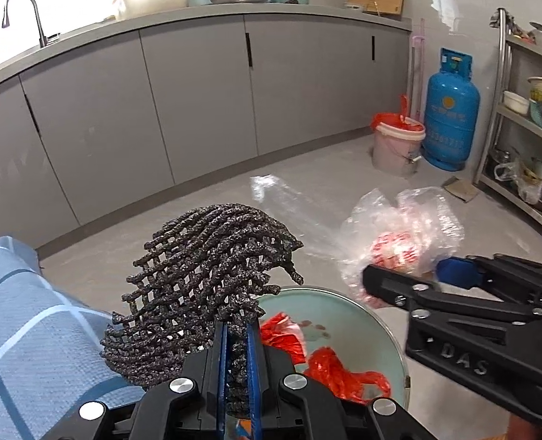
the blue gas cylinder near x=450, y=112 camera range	49.2 inches
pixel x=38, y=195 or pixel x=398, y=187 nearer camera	pixel x=38, y=195
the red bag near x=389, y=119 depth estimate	50.2 inches
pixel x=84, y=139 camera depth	33.2 inches
